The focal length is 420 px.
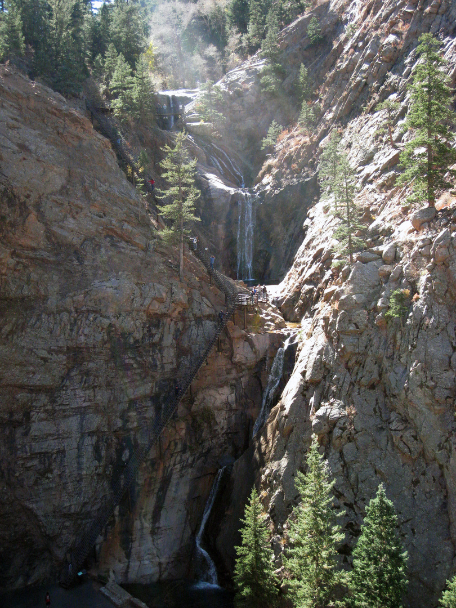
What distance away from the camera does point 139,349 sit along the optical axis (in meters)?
24.3

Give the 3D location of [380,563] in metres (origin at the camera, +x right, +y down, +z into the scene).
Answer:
(4.82, 8.22, 13.39)

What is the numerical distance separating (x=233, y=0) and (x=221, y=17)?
5010mm

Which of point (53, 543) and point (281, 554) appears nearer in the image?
point (281, 554)

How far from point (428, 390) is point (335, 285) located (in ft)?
25.2

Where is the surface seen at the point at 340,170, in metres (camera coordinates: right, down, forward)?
(6.15, -7.28, 23.06)

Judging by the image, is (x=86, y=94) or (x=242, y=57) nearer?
(x=86, y=94)

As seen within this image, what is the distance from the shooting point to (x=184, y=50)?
2564 inches

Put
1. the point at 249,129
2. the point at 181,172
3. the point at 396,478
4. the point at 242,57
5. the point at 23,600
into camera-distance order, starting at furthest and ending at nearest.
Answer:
the point at 242,57
the point at 249,129
the point at 181,172
the point at 23,600
the point at 396,478

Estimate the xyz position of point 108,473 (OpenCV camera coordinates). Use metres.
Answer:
(-6.26, 8.86, 22.17)

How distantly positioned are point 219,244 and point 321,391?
21.8 m

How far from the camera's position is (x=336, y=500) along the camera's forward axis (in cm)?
1667

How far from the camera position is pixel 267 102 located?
1896 inches

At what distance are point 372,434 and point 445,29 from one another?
2702cm

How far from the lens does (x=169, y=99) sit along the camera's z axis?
49.2 m

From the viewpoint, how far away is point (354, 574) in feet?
45.7

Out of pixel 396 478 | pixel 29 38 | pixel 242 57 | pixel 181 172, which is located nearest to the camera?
pixel 396 478

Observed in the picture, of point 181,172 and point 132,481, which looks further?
point 181,172

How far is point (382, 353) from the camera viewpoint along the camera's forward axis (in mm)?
18375

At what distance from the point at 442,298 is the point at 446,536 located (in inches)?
340

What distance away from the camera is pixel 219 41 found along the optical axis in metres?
64.1

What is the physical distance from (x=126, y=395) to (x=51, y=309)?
616cm

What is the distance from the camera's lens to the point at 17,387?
2142 cm
